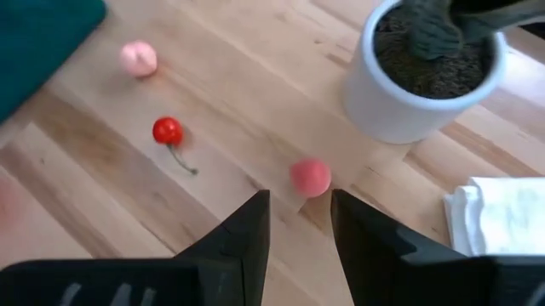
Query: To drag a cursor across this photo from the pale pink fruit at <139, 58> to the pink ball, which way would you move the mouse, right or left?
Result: Right.
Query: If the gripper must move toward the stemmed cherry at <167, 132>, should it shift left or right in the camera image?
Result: Left.
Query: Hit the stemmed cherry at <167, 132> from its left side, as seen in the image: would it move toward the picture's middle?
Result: Yes.
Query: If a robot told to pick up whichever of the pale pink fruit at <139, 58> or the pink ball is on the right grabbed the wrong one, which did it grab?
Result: The pale pink fruit.
